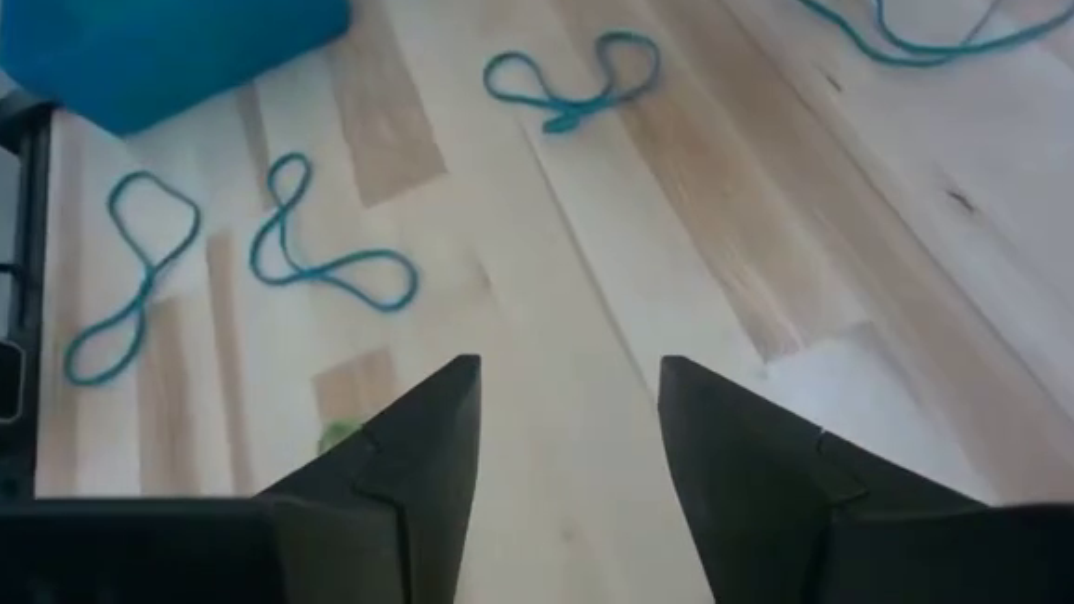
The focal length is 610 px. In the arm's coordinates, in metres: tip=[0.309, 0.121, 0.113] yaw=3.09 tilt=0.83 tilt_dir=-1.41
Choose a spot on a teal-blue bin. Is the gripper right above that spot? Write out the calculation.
Teal-blue bin: at (151, 17)
Going straight down, the gripper lands at: (623, 473)
Error right in the picture ≈ -0.222 m
Error up in the picture ≈ 0.222 m
Picture right, in the arm's axes = (cos(yaw), sin(yaw)) = (cos(3.09), sin(3.09)) = (-0.999, 0.052)
Picture up, in the arm's axes = (-sin(yaw), cos(yaw)) = (-0.052, -0.999)
Move = error right × picture right + error up × picture up = -0.222 × (-0.999, 0.052) + 0.222 × (-0.052, -0.999) = (0.210, -0.233) m
Target = tip + move = (0.309, 0.121) + (0.210, -0.233) = (0.519, -0.112) m
Length of the move = √(0.210² + (-0.233)²) = 0.314 m
Lined up (within 0.02 m)? 0.314 ≥ 0.02, so no
